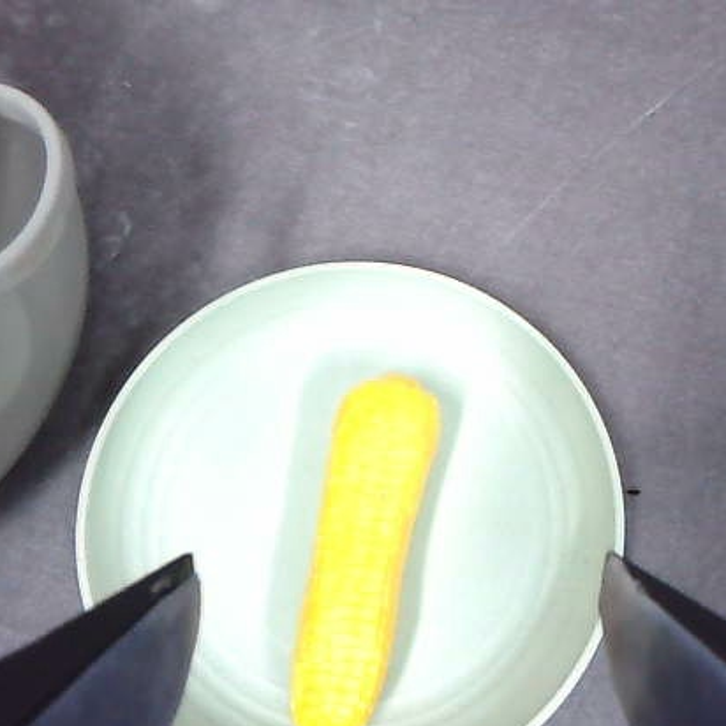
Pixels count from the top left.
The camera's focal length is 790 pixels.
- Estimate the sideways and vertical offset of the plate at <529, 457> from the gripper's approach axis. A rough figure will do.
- Move 2 in to the right and 2 in down.
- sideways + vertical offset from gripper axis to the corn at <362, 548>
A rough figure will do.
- To center the corn at <362, 548> on the tool axis, the gripper moves 1 in to the left and 3 in down.
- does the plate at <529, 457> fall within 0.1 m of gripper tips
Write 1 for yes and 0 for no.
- 0
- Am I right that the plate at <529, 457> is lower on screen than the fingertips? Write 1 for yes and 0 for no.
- 0.
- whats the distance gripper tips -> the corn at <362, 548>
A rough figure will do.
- 6 in from the fingertips.
